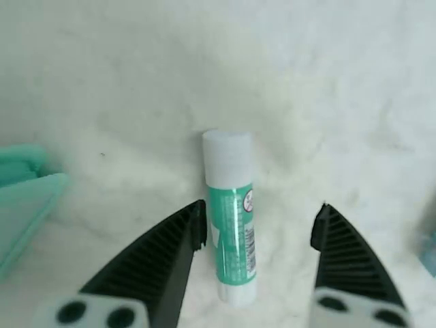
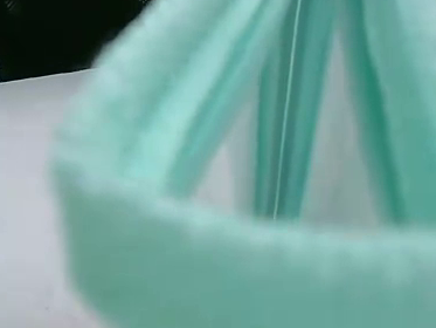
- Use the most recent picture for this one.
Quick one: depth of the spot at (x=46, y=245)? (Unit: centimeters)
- Approximately 31.5 cm.
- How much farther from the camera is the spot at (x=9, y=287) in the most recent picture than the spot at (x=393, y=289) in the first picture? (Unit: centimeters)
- 21.1 cm.
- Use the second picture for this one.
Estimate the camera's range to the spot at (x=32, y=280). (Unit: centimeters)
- Approximately 29.6 cm.
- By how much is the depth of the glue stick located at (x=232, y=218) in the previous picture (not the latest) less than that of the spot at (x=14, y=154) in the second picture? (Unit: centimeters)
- 24.8 cm.
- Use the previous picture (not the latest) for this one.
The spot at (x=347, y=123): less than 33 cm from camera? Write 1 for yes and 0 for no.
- 1
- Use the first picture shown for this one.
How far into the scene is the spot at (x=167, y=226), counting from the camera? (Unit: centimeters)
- Approximately 11.5 cm.
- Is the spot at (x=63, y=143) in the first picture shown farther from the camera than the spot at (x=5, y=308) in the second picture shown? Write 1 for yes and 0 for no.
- 0
